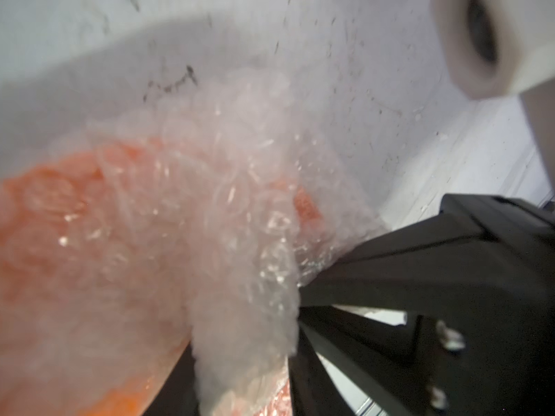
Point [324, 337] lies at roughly 11 cm from the camera.
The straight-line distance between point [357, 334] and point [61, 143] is 13 cm.
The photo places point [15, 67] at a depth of 5 cm.
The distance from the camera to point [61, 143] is 6 cm.
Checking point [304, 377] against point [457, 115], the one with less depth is point [304, 377].
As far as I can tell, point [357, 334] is 11 cm from the camera.
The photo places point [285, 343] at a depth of 8 cm.
